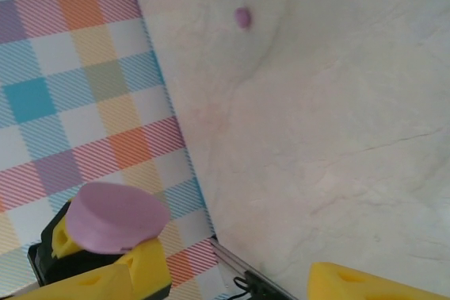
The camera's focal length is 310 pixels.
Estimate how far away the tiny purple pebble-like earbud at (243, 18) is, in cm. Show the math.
Actual size ≈ 2.3 cm
Edge pixels: (243, 7), (243, 28)
Size in pixels = 28 - 7 = 21 px
Distance from the camera = focal length · actual size / size in pixels = 310 · 2.3 / 21 = 34.0 cm
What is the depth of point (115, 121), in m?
0.773
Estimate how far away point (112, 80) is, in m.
0.769
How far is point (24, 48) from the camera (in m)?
0.697
